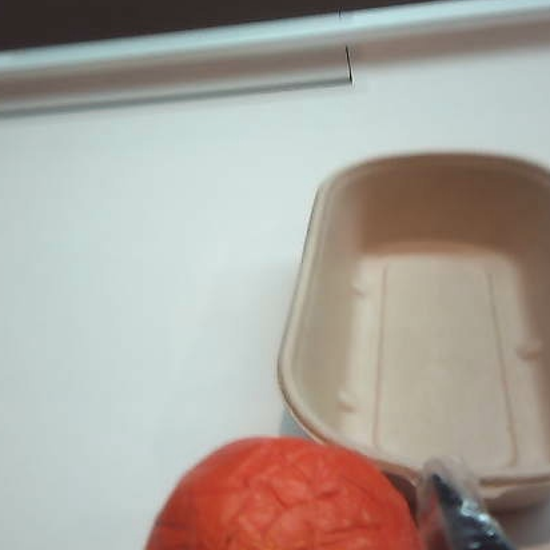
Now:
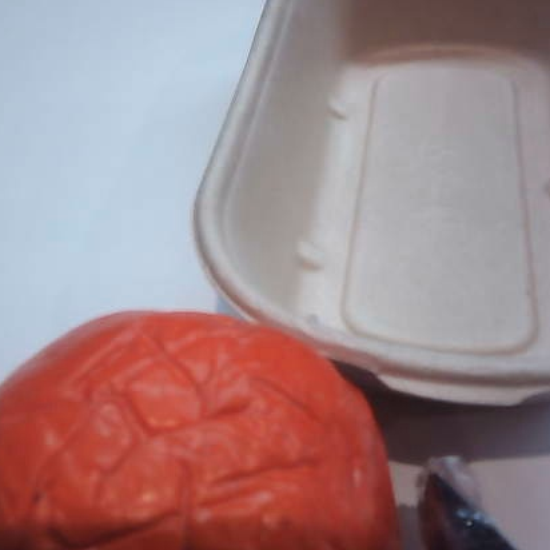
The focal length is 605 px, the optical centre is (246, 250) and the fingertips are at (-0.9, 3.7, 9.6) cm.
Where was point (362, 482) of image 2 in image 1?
[404, 540]
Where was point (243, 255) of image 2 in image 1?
[309, 400]
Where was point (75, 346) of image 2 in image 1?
[230, 456]
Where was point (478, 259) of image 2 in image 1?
[471, 404]
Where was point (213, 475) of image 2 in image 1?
[324, 530]
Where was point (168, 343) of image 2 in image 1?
[288, 455]
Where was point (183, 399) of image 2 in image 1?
[301, 488]
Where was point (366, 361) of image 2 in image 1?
[402, 471]
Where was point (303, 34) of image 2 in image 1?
[335, 240]
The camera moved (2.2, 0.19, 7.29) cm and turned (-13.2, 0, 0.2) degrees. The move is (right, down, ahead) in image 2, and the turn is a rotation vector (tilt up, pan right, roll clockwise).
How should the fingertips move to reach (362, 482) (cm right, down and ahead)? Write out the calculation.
In image 1: (404, 540)
Lens distortion: small
Without the rotation = (404, 540) rotated by (13.2, 0, -0.2) degrees = (393, 383)
Parallax in y = 383 - 482 = -99 px
Pixels from centre = 383 - 250 = 133 px
Depth = (focal length * move down - pixels from centre * move ahead) / parallax = (605 * 0.19 - 133 * 7.29) / (-99) = (114.95 - 969.57) / (-99) = -854.62 / (-99) = 8.6 cm
Right of the camera = (x - centre x) * depth / focal length = (362 - 246) * 8.6 / 605 = 1.6 cm
Down from the camera = (y - centre y) * depth / focal length = (482 - 250) * 8.6 / 605 = 3.3 cm
Offset = (right, down, depth) - fingertips = (1.6, 3.3, 8.6) - (-0.9, 3.7, 9.6) = (2.5, -0.4, -1.0) cm
Between the fingers? maybe
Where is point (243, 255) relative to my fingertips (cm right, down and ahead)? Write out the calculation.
In image 1: (309, 400)
Lens distortion: small
Without the rotation = (309, 400) rotated by (13.2, 0, -0.2) degrees = (307, 257)
Parallax in x = 307 - 243 = 64 px
Pixels from centre = 307 - 246 = 61 px
Depth = (focal length * move right - pixels from centre * move ahead) / parallax = (605 * 2.2 - 61 * 7.29) / 64 = (1331 - 444.69) / 64 = 886.31 / 64 = 13.8 cm
Right of the camera = (x - centre x) * depth / focal length = (243 - 246) * 13.8 / 605 = -0.1 cm
Down from the camera = (y - centre y) * depth / focal length = (255 - 250) * 13.8 / 605 = 0.1 cm
Offset = (right, down, depth) - fingertips = (-0.1, 0.1, 13.8) - (-0.9, 3.7, 9.6) = (0.8, -3.6, 4.2) cm
Between the fingers? no
